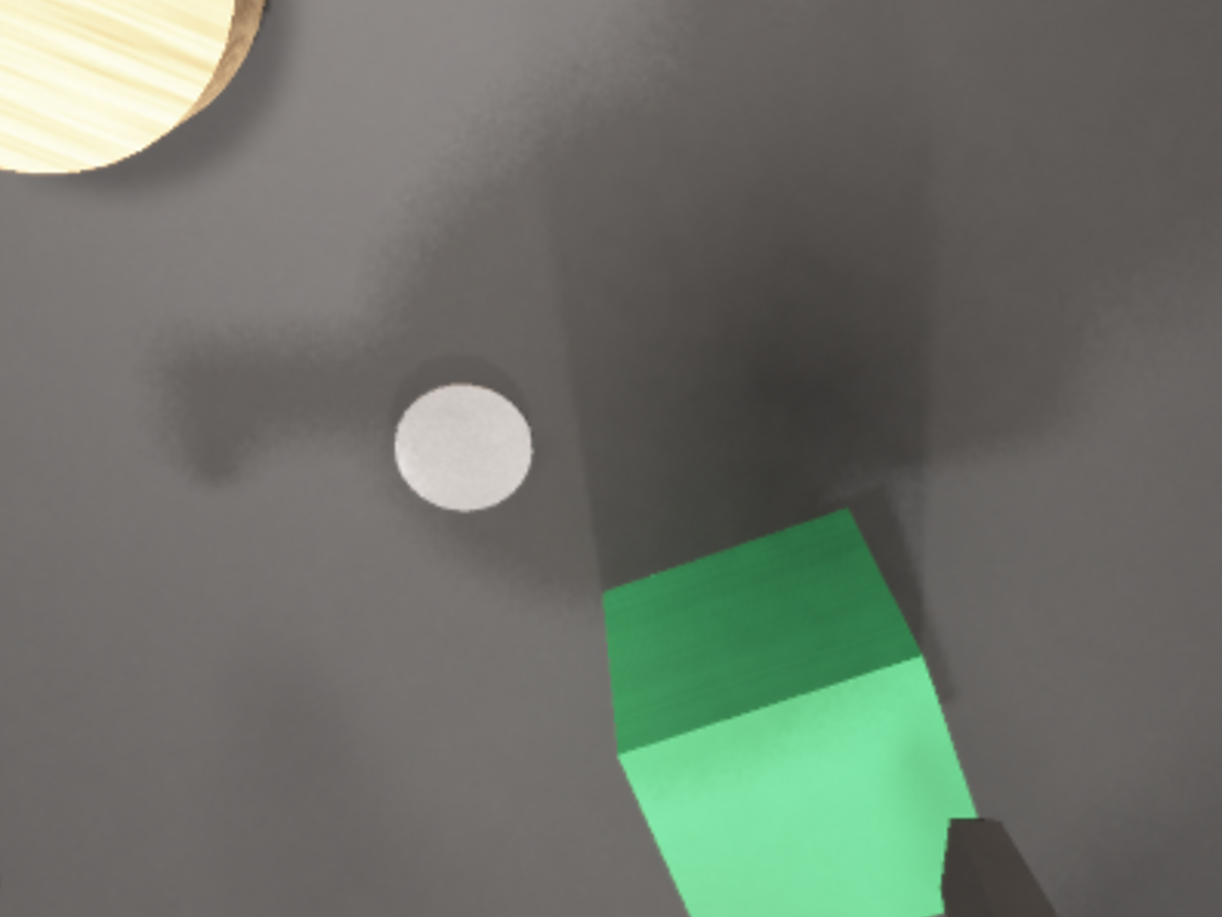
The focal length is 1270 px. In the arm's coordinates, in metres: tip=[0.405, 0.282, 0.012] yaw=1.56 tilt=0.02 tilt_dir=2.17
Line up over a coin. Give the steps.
Coin: pixel (464, 446)
Going straight down, the gripper lands at: (490, 498)
Error right in the image ≈ -0.004 m
Error up in the image ≈ 0.009 m
Image right, in the arm's axes = (cos(yaw), sin(yaw)) = (cos(1.56), sin(1.56)) = (0.011, 1.000)
Image up, in the arm's axes = (-sin(yaw), cos(yaw)) = (-1.000, 0.011)
Move = error right × image right + error up × image up = -0.004 × (0.011, 1.000) + 0.009 × (-1.000, 0.011) = (-0.009, -0.004) m
New position = tip + move = (0.405, 0.282) + (-0.009, -0.004) = (0.396, 0.278) m
Distance to move = √((-0.009)² + (-0.004)²) = 0.010 m
Lined up to begin with (within 0.02 m)? 0.010 < 0.02, so yes
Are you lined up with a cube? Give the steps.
Cube: pixel (785, 733)
Going straight down, the gripper lands at: (490, 498)
Error right in the image ≈ 0.041 m
Error up in the image ≈ -0.016 m
Image right, in the arm's axes = (cos(yaw), sin(yaw)) = (cos(1.56), sin(1.56)) = (0.011, 1.000)
Image up, in the arm's axes = (-sin(yaw), cos(yaw)) = (-1.000, 0.011)
Move = error right × image right + error up × image up = 0.041 × (0.011, 1.000) + (-0.016) × (-1.000, 0.011) = (0.016, 0.041) m
New position = tip + move = (0.405, 0.282) + (0.016, 0.041) = (0.421, 0.323) m
Distance to move = √(0.016² + 0.041²) = 0.044 m
Lined up (within 0.02 m)? 0.044 ≥ 0.02, so no
